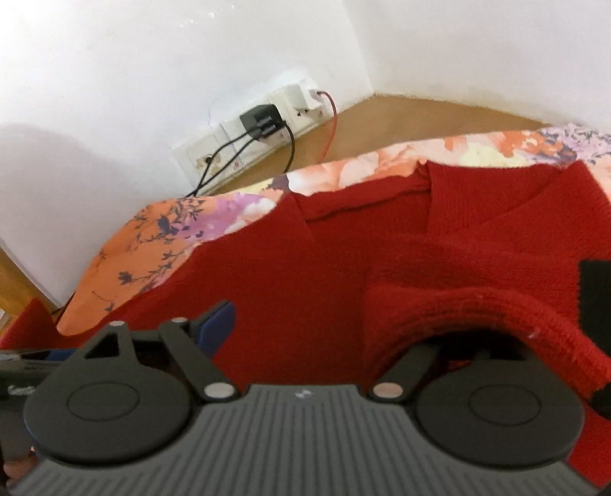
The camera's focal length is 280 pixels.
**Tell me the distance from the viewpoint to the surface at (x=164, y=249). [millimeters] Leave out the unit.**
340

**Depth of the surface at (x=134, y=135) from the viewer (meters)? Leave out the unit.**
0.346

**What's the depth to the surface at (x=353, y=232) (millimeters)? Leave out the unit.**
245

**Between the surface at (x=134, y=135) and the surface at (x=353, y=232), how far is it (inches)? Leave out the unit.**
13.5

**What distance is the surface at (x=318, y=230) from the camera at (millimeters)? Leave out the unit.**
263

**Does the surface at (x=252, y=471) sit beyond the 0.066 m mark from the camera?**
No.

